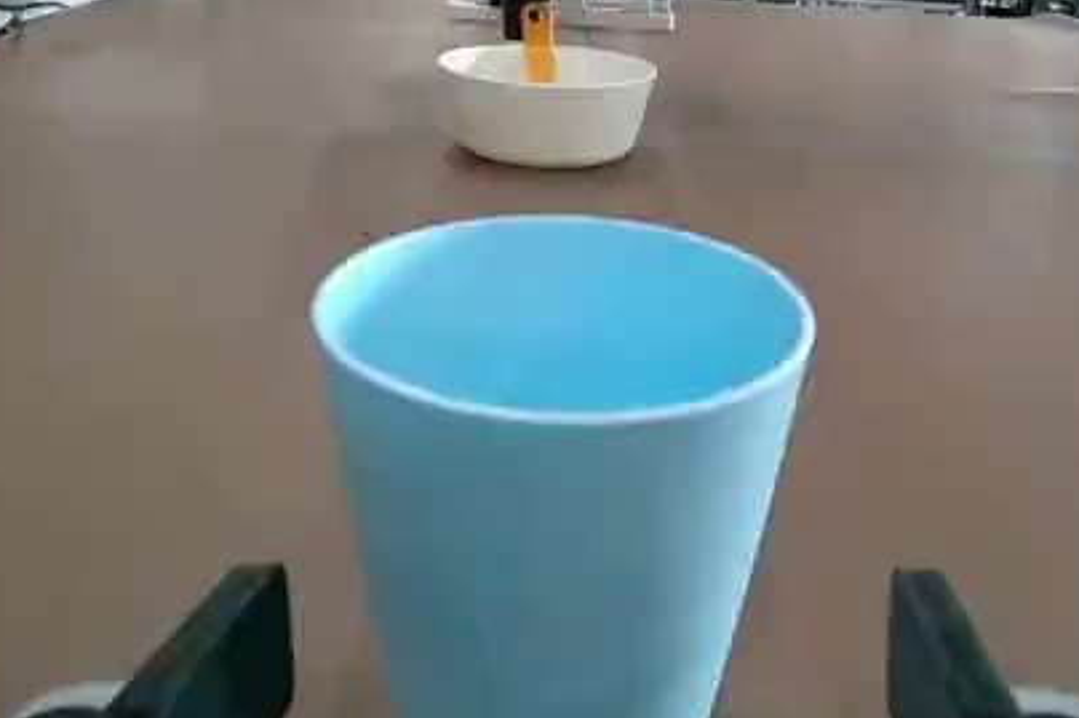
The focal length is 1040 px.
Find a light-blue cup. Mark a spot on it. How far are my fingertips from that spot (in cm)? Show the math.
Where the fingertips would meet: at (596, 583), depth: about 15.6 cm
Light-blue cup: at (567, 393), depth: about 19.9 cm
Ahead = object depth - fingertip depth = 19.9 - 15.6 = 4.3 cm
Right of the fingertips: about -0.8 cm
Down from the fingertips: about -2.2 cm
Straight-line distance = sqrt(ahead^2 + right^2 + down^2) = sqrt(4.3^2 + (-0.8)^2 + (-2.2)^2) = 4.9 cm
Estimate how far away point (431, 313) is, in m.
0.185
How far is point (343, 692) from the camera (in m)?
0.195
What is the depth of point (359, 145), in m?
0.557
